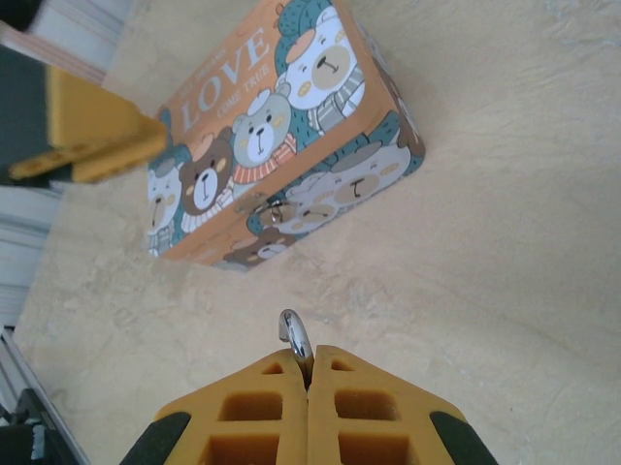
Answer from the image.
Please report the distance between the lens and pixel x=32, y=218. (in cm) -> It's 63.9 cm away.
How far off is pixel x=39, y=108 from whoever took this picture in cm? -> Roughly 14.8 cm.
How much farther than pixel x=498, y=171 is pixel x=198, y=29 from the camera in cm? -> The gap is 27.0 cm.
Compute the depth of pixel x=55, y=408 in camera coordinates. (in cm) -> It's roughly 44.5 cm from the lens.
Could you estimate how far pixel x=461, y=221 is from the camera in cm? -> Depth: 19.7 cm.
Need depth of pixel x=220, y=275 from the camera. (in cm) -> Maybe 31.2 cm.
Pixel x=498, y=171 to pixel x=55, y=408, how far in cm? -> About 53.0 cm.
